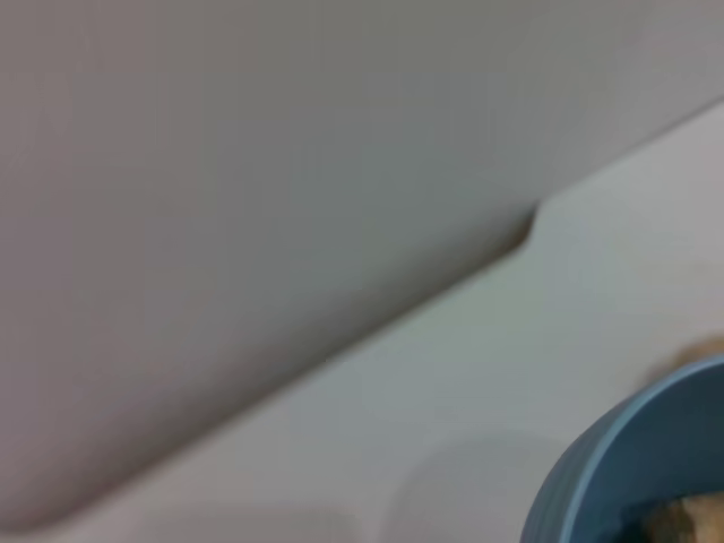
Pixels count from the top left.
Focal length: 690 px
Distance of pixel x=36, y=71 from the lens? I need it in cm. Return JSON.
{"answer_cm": 19.6}
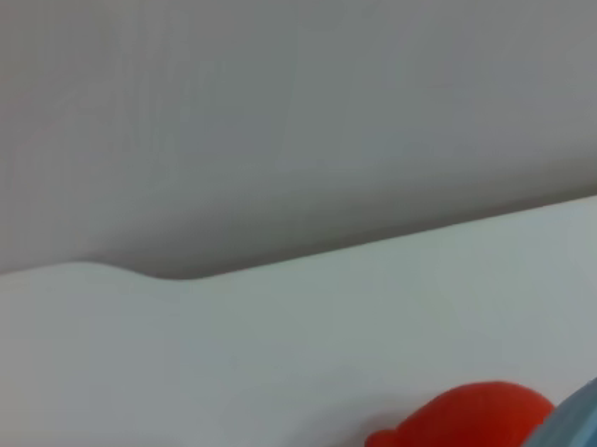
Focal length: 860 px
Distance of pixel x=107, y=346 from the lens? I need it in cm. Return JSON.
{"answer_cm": 36.8}
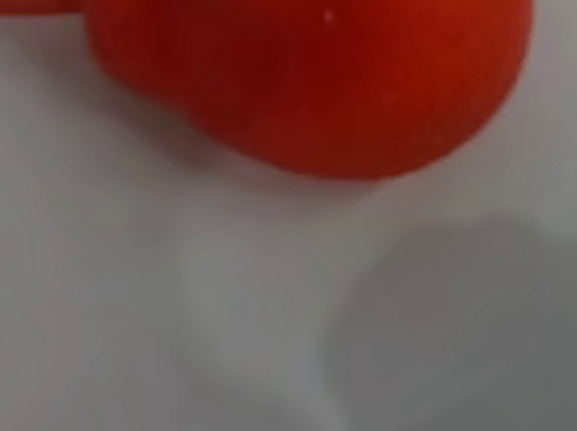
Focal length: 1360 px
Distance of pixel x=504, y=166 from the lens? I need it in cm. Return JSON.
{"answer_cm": 27.9}
